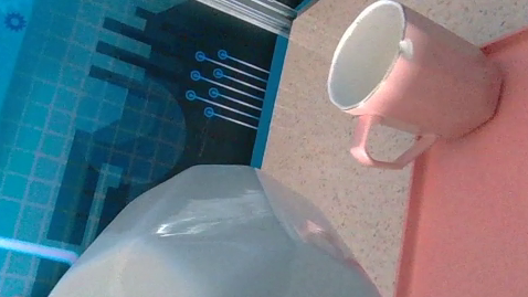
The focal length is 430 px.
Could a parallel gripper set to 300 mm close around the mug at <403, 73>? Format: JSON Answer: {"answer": true}
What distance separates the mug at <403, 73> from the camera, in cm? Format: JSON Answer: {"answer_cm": 28.8}
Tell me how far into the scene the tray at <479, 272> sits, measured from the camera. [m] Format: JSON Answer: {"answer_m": 0.310}
